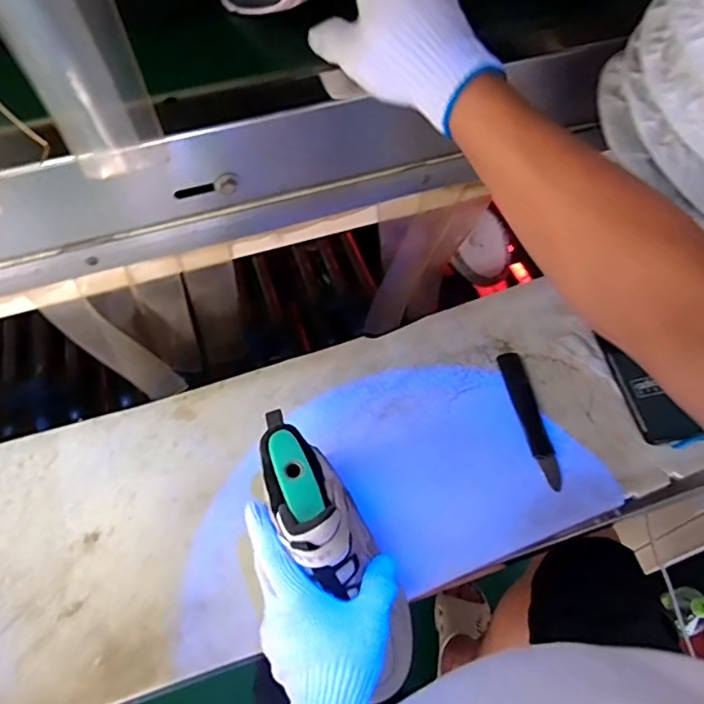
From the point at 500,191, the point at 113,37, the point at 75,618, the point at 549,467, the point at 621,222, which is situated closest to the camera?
the point at 113,37

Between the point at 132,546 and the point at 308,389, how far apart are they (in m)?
0.251

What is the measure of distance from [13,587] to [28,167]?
0.416 meters

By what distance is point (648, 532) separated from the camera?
85.8 cm

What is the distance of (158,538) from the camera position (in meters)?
0.569

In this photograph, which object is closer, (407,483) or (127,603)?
(127,603)

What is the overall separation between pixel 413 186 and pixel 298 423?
0.291 m

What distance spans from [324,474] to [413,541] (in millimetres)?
146

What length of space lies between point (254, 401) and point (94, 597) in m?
0.254

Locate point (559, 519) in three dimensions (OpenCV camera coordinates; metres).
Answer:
(0.218, 0.175, 0.575)

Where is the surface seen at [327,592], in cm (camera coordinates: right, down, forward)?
(-2.0, 20.3, 46.2)

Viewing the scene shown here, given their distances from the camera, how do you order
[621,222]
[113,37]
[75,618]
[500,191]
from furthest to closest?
[75,618] > [500,191] > [621,222] > [113,37]

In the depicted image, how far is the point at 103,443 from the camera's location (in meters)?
0.625

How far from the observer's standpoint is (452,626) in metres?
1.087

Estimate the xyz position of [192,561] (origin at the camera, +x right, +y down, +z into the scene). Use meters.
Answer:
(-0.162, 0.212, 0.554)

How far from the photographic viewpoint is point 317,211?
1.694ft

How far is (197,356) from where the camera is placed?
0.648 meters

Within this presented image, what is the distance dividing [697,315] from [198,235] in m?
0.390

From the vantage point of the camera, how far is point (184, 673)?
505 millimetres

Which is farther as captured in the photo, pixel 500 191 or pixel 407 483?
pixel 407 483

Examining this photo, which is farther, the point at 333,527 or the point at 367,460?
the point at 367,460

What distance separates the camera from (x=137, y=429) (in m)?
0.636

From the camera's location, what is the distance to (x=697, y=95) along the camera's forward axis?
376 mm
